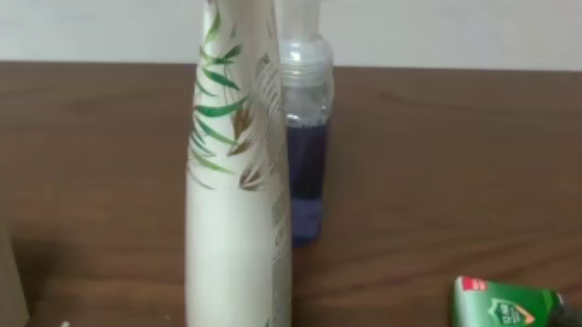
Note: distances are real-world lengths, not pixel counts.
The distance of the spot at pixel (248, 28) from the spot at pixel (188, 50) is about four hundred thirty-seven millimetres.
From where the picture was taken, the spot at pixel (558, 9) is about six hundred seven millimetres away.
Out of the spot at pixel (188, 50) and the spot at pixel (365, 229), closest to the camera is the spot at pixel (365, 229).
